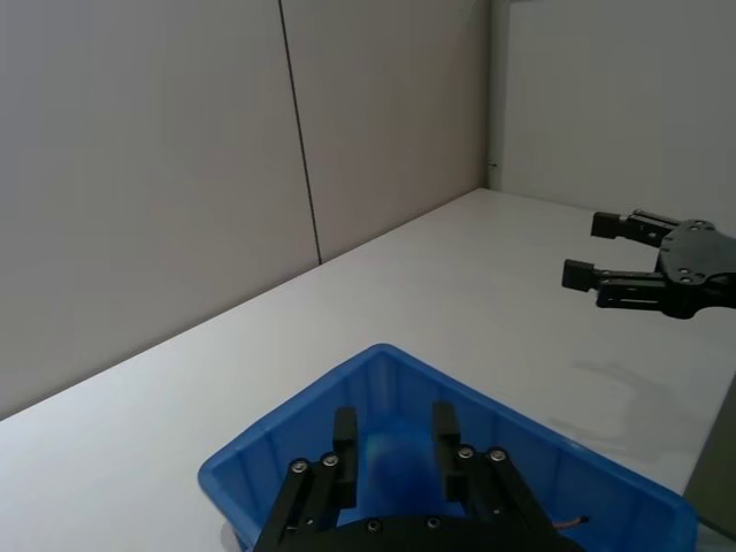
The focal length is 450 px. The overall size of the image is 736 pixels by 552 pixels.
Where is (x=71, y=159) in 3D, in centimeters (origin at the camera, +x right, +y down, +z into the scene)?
(-27.5, -10.1, 41.3)

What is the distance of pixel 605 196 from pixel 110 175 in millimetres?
723

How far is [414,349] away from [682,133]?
519mm

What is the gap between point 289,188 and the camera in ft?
1.96

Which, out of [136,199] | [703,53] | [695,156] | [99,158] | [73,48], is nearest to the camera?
[73,48]

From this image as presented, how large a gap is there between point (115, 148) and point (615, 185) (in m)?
0.72

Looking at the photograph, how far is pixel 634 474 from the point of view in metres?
0.26

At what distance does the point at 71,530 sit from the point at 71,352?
0.19 metres

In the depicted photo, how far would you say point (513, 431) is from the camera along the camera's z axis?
0.30 m

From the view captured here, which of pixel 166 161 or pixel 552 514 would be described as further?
pixel 166 161

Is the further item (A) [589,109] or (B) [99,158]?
(A) [589,109]

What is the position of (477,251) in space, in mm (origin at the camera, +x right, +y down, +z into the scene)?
(163, -27, 685)

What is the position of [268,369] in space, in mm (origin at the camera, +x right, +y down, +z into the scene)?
(-106, 105, 471)

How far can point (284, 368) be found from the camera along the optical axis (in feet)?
1.55

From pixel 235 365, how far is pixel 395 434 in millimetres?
195

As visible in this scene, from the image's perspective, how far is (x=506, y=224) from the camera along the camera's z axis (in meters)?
0.76

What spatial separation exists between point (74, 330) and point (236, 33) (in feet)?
1.17

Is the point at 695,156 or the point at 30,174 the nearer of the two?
the point at 30,174

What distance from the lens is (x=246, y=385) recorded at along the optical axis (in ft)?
1.48

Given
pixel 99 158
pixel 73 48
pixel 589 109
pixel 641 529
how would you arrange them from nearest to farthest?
pixel 641 529
pixel 73 48
pixel 99 158
pixel 589 109

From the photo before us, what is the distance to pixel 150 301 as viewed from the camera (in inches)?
19.91

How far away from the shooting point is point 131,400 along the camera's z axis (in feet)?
1.44

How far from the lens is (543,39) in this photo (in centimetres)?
73.1
